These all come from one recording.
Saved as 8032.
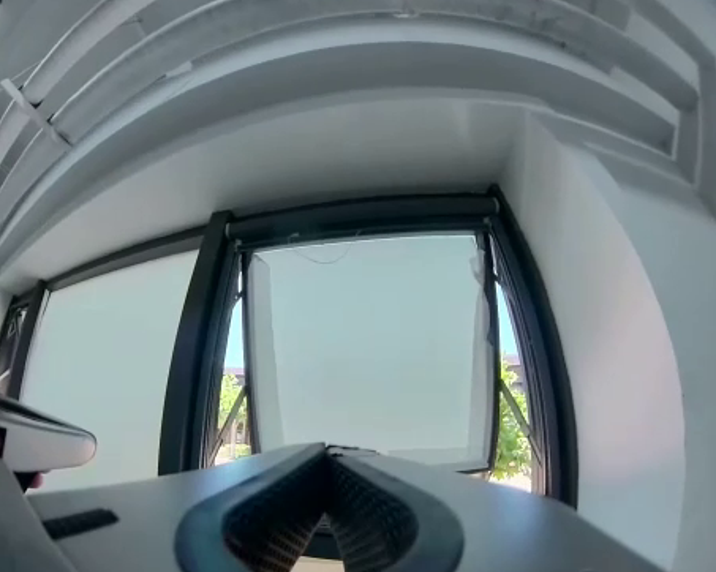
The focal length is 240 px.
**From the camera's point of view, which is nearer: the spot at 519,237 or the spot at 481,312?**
the spot at 519,237

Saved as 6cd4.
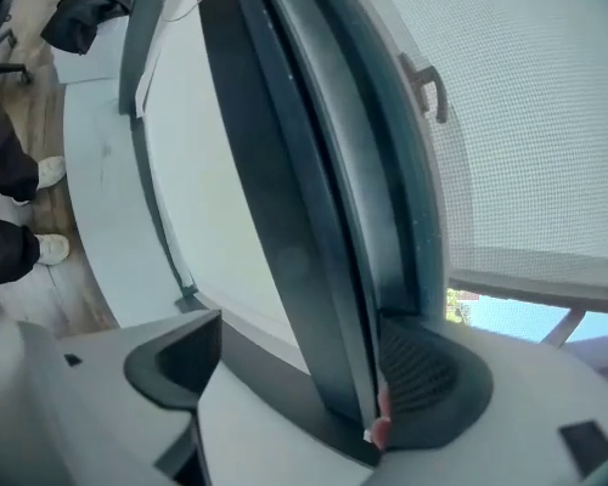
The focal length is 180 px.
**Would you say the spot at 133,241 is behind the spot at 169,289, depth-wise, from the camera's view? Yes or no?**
no

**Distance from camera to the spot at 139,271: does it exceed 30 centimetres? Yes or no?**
yes

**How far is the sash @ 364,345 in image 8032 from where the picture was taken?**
roughly 73.0 centimetres

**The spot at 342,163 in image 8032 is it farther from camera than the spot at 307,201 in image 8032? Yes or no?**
no

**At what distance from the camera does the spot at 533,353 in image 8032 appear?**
roughly 49.8 centimetres

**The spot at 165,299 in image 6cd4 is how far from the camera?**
roughly 66.9 centimetres

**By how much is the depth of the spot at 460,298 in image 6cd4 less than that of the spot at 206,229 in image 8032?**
41.1 centimetres

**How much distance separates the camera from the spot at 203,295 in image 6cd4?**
roughly 68.5 centimetres

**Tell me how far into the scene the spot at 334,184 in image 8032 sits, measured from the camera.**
roughly 72.5 centimetres

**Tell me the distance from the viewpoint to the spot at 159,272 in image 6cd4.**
roughly 65.9 centimetres

